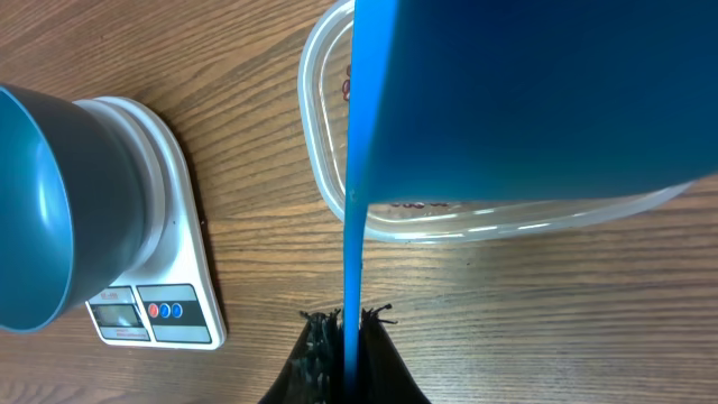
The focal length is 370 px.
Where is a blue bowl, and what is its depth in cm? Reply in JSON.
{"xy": [71, 185], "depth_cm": 20.6}
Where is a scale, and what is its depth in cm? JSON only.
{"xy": [155, 310], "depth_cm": 31.4}
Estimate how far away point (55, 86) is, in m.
0.348
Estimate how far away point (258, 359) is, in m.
0.303
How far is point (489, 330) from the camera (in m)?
0.230
